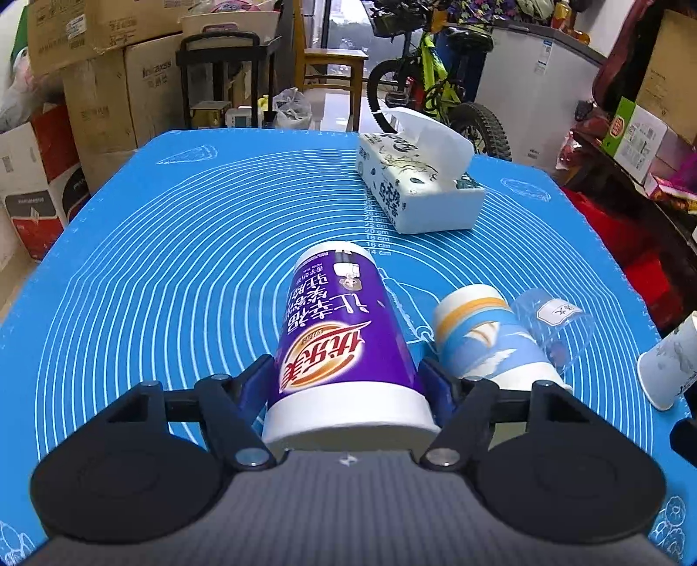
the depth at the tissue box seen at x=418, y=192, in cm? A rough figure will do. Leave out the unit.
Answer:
25
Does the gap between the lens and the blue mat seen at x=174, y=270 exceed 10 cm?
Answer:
Yes
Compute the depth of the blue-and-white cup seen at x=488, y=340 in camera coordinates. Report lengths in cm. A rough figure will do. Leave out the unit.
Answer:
14
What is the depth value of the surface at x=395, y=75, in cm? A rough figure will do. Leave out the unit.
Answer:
118
